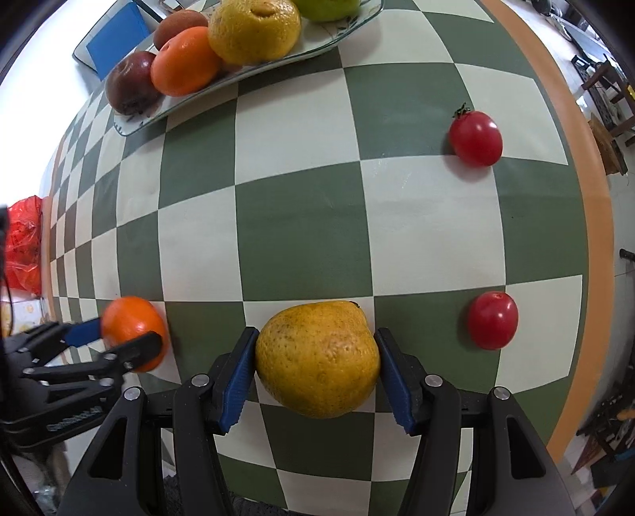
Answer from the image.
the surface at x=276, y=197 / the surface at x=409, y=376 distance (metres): 0.12
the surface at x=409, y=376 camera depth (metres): 0.07
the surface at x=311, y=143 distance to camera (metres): 0.13
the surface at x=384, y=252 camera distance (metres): 0.12
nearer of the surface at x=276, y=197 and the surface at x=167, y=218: surface at x=276, y=197
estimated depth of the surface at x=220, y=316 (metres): 0.15
